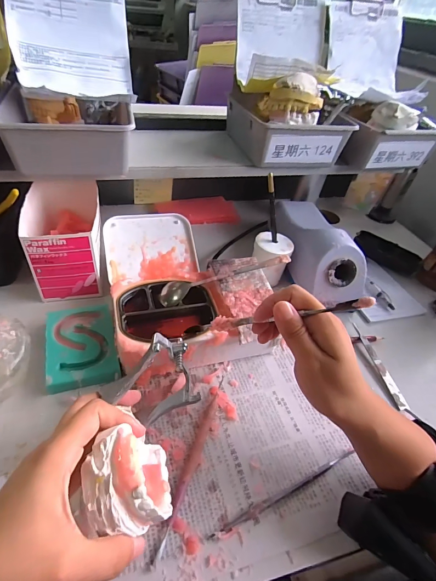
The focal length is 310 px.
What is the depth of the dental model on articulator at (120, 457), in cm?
24.5
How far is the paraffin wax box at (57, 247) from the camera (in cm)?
43.8
